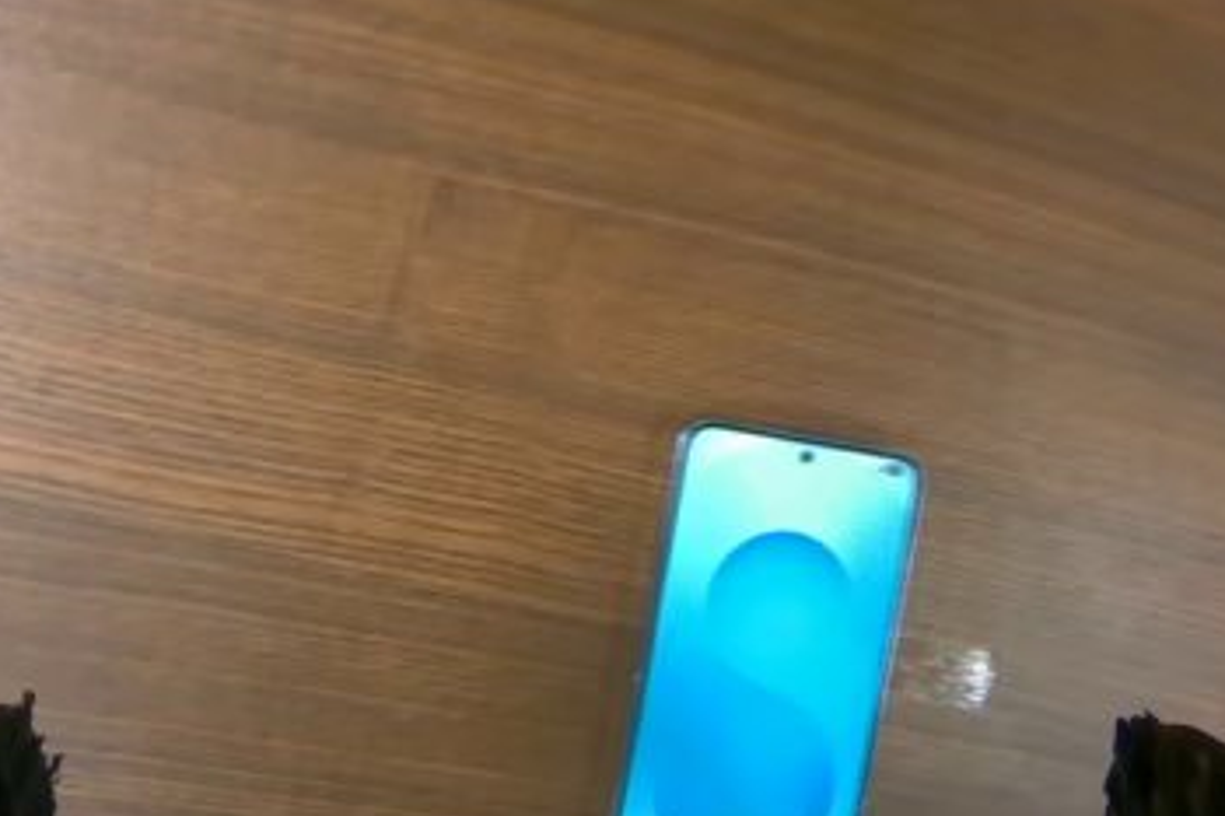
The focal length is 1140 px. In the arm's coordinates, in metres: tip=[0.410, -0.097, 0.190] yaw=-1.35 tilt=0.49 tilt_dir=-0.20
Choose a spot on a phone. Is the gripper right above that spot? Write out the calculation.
Phone: at (789, 534)
Where the gripper would land: (428, 494)
Gap right in the picture ≈ 0.096 m
Gap up in the picture ≈ -0.011 m
Picture right, in the arm's axes = (cos(yaw), sin(yaw)) = (cos(-1.35), sin(-1.35)) = (0.219, -0.976)
Picture up, in the arm's axes = (-sin(yaw), cos(yaw)) = (0.976, 0.219)
Move = gap right × picture right + gap up × picture up = 0.096 × (0.219, -0.976) + (-0.011) × (0.976, 0.219) = (0.010, -0.096) m
Goal = tip + move = (0.410, -0.097) + (0.010, -0.096) = (0.420, -0.193) m
Distance to move = √(0.010² + (-0.096)²) = 0.097 m
Lined up (within 0.02 m)? 0.097 ≥ 0.02, so no
